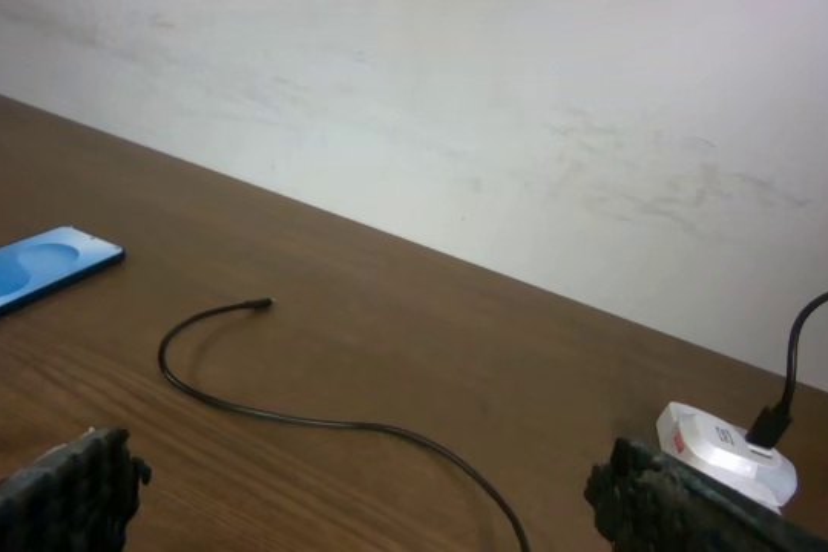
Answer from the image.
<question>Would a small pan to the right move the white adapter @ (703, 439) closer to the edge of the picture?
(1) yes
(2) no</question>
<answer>(2)</answer>
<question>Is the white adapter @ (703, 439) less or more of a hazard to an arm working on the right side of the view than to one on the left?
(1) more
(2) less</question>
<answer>(1)</answer>
